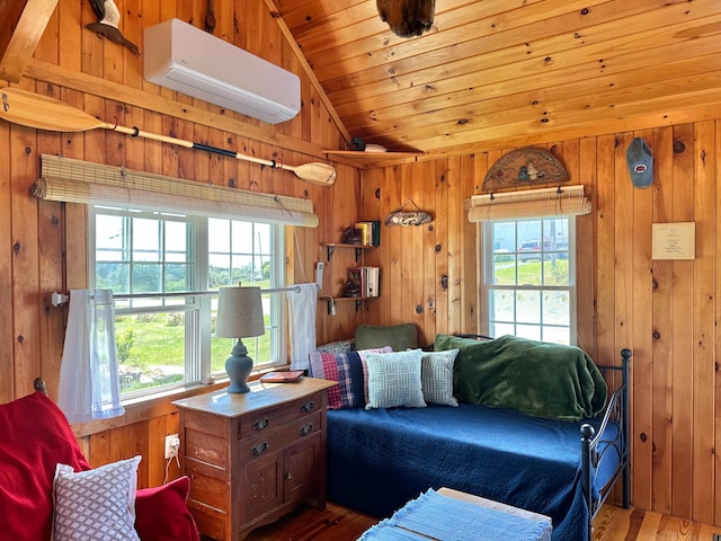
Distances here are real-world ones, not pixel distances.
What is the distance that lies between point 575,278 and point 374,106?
179 centimetres

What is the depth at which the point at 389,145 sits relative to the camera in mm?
3820

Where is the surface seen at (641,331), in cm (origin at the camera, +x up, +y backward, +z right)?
(-36, -297, 167)

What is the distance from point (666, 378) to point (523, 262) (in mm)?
1108

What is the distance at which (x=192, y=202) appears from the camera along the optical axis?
2701 millimetres

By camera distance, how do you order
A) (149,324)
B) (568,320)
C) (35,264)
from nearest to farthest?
(35,264)
(149,324)
(568,320)

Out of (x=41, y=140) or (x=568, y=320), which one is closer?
(x=41, y=140)

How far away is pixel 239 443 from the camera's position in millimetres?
2352

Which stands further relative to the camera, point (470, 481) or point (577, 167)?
point (577, 167)

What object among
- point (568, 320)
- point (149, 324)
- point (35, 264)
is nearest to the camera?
point (35, 264)

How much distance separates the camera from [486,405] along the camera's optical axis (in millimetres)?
3129

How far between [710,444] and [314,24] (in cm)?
338

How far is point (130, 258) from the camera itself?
2.61m

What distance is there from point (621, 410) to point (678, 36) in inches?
79.0

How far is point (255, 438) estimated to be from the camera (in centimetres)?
244

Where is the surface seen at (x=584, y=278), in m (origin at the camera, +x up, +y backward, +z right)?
(-0.05, -3.15, 1.40)

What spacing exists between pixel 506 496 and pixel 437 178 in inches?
88.1

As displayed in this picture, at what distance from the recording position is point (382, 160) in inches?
153

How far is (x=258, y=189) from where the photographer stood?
125 inches

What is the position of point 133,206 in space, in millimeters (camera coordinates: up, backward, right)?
(312, -2455, -1112)

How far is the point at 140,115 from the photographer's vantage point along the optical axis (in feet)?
8.37

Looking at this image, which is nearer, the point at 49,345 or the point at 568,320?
the point at 49,345

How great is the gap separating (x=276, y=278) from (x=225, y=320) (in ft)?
2.86
